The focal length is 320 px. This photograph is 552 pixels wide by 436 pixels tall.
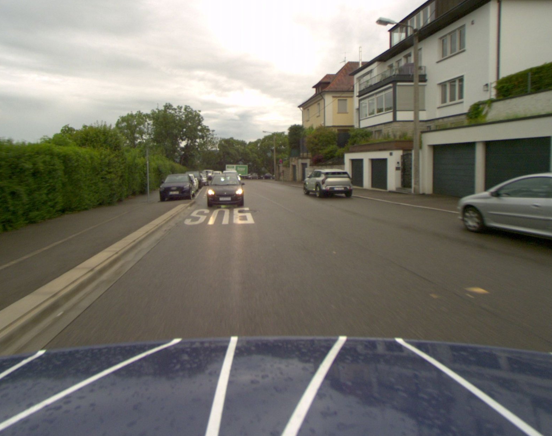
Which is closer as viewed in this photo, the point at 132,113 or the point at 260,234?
the point at 260,234

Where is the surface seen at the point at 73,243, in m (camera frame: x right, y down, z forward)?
(-4.55, 0.58, 6.77)

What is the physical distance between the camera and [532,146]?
38.5 ft

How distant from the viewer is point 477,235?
7.87 meters

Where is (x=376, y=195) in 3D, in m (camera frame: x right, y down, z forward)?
(5.63, -1.40, 19.41)

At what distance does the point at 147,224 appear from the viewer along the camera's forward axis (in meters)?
9.28

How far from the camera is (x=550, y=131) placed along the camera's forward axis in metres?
10.8

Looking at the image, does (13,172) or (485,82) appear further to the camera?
(485,82)

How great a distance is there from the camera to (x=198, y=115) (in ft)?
162

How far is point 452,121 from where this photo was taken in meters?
22.6

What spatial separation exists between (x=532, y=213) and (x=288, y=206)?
925cm

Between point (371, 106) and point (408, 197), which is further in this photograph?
point (371, 106)

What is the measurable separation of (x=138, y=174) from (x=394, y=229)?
1699cm

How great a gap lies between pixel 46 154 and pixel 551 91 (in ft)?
62.1

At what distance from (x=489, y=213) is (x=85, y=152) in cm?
1318

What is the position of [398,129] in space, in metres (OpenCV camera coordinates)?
(8.89, -6.64, 24.59)

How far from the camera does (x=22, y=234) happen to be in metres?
7.62

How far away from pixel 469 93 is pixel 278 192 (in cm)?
1353

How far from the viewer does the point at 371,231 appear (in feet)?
29.9

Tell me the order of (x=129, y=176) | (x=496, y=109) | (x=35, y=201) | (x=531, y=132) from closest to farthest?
1. (x=35, y=201)
2. (x=531, y=132)
3. (x=496, y=109)
4. (x=129, y=176)

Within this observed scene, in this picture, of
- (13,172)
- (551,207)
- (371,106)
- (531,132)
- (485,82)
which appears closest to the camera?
(551,207)

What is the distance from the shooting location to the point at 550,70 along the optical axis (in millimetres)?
13861

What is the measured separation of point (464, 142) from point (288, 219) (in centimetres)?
845
